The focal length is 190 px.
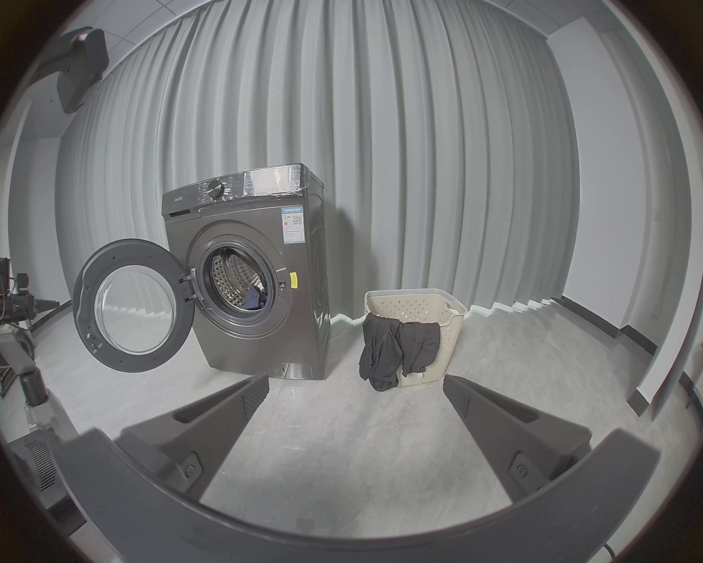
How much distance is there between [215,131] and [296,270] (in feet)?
3.77

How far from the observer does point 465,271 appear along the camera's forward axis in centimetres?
120.9

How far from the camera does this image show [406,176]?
1.02 m

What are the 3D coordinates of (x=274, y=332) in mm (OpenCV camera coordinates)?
(-295, 196, 686)

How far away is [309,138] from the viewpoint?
2.957 ft

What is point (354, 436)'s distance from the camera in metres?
0.55

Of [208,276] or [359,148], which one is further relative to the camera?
[359,148]

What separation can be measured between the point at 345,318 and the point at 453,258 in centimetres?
83.1

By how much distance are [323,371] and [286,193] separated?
0.71 meters

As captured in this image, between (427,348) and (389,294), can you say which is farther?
(389,294)

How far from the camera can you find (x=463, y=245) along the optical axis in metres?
1.17

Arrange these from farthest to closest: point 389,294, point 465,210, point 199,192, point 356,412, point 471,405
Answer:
point 465,210 → point 389,294 → point 356,412 → point 199,192 → point 471,405

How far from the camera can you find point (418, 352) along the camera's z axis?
60.6 centimetres

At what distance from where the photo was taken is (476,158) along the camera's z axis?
94.9 centimetres

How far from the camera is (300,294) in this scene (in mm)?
631

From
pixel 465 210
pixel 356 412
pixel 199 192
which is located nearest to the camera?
pixel 199 192

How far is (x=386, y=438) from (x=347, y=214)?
1.07m

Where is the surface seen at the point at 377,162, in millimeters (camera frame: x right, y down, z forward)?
(150, -696, 1004)

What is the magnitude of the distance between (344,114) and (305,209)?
31.79 inches

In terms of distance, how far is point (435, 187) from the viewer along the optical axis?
1.04 m

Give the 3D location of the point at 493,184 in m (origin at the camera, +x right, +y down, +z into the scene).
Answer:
(0.957, -0.653, 1.017)

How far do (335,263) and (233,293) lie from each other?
0.61m

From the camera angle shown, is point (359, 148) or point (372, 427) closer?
point (372, 427)
